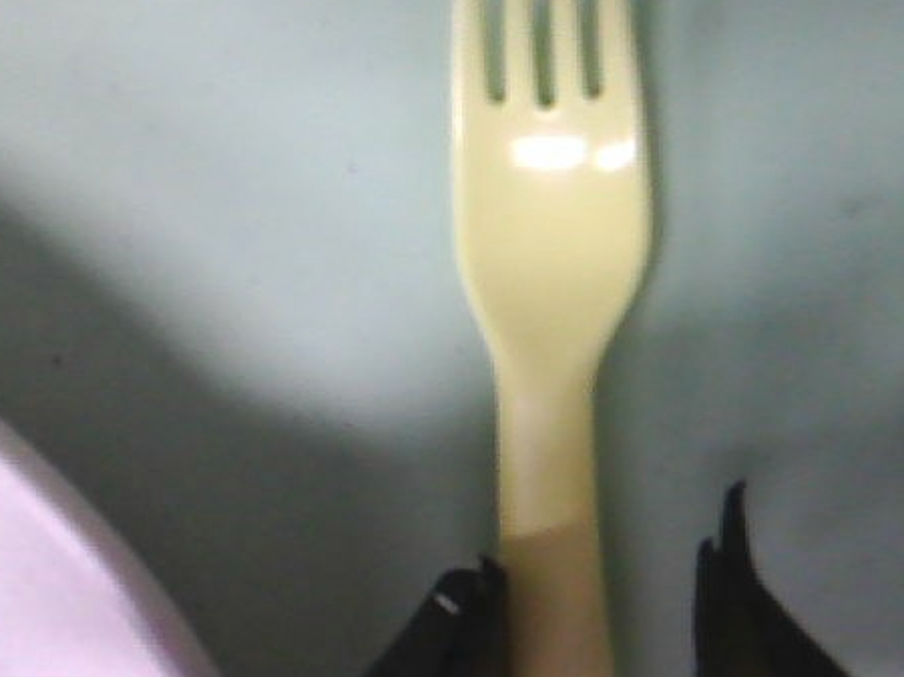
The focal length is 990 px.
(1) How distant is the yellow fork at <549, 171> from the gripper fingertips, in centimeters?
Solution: 5.7cm
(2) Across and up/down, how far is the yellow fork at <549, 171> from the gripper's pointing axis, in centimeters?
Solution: left by 0.6cm, up by 5.1cm
